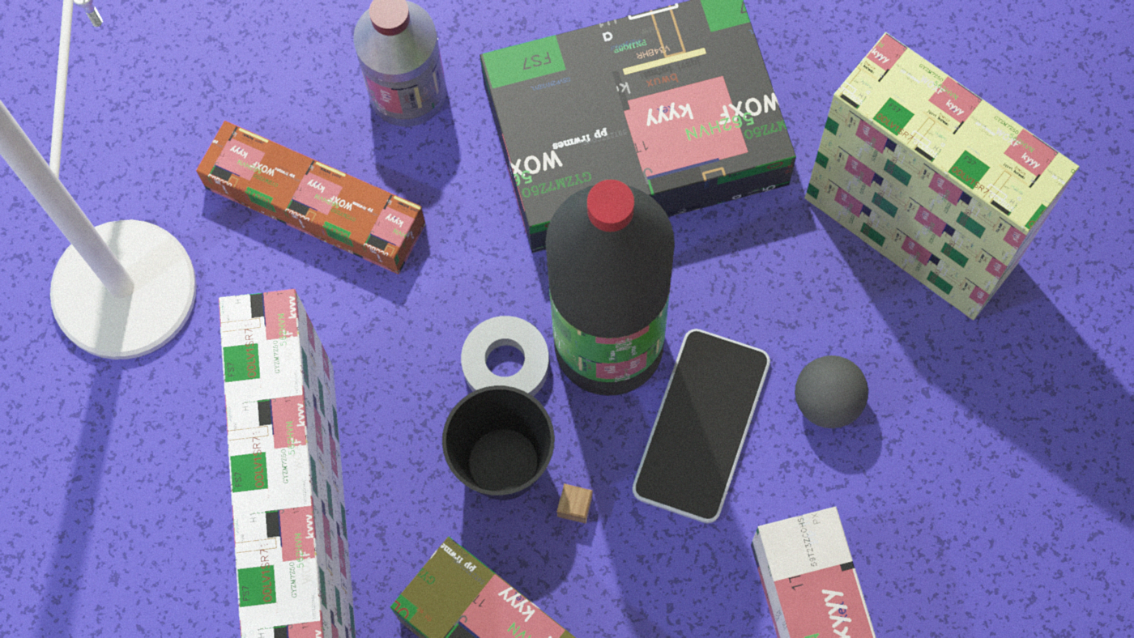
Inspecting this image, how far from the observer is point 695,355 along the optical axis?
1482mm

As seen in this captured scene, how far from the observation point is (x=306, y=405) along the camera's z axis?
1293 mm

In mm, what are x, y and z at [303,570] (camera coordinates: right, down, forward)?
(-176, 168, 1246)

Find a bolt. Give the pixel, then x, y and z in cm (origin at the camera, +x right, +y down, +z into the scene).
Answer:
[90,11], at (-35.2, -22.7, 137.8)

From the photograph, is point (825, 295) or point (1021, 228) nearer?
point (1021, 228)

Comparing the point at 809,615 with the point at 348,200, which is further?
the point at 348,200

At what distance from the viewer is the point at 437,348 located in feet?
4.907

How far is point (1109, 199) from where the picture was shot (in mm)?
1524

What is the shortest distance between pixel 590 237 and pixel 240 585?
0.328 m

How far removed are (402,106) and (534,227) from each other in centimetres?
15.7

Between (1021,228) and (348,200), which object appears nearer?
(1021,228)

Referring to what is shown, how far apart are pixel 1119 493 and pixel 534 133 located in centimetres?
53.7

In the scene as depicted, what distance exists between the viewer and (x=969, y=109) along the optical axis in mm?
1329

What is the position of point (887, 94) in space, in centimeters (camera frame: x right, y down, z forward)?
(22.9, -16.0, 133.4)

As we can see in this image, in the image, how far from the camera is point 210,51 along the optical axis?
1.579 m

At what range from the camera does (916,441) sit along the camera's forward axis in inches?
57.69

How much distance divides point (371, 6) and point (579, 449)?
37.9cm

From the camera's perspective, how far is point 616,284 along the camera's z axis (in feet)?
4.091
